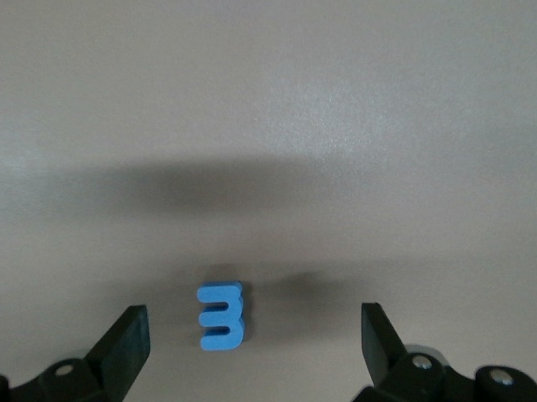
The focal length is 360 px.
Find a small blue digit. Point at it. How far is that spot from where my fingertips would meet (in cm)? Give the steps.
Where the fingertips would meet: at (255, 310), depth ≈ 16.4 cm
Small blue digit: at (222, 320), depth ≈ 19.9 cm
Forward = object depth - fingertip depth = 19.9 - 16.4 = 3.5 cm
Right of the fingertips ≈ -2.0 cm
Down from the fingertips ≈ 1.8 cm
Straight-line distance = √(forward² + right² + down²) = √(3.5² + (-2.0)² + 1.8²) = 4.4 cm
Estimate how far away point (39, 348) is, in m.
0.205
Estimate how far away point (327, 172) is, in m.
0.202
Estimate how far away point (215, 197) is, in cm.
20.2
